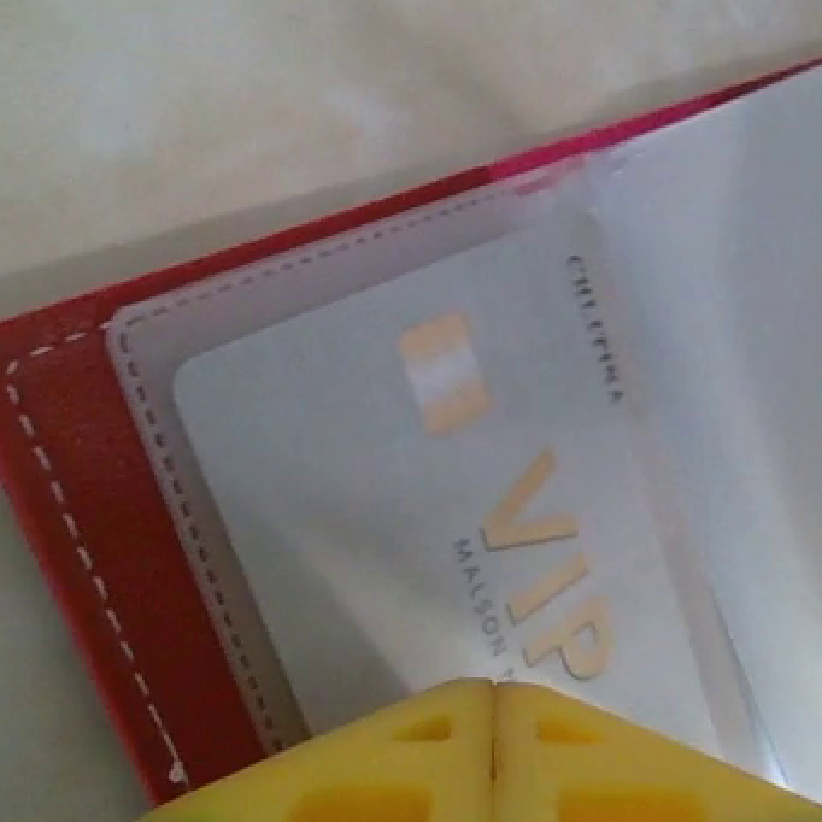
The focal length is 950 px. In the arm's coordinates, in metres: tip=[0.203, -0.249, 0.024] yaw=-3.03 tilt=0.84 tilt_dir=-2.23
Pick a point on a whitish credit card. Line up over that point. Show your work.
Whitish credit card: at (454, 500)
Spot straight below the gripper: (428, 711)
Error right in the image ~ -0.001 m
Error up in the image ~ 0.022 m
Image right, in the arm's axes = (cos(yaw), sin(yaw)) = (cos(-3.03), sin(-3.03)) = (-0.994, -0.111)
Image up, in the arm's axes = (-sin(yaw), cos(yaw)) = (0.111, -0.994)
Move = error right * image right + error up * image up = -0.001 * (-0.994, -0.111) + 0.022 * (0.111, -0.994) = (0.003, -0.022) m
New position = tip + move = (0.203, -0.249) + (0.003, -0.022) = (0.206, -0.271) m
Length of the move = sqrt(0.003**2 + (-0.022)**2) = 0.022 m
Lined up before the move (within 0.02 m)? 0.022 >= 0.02, so no
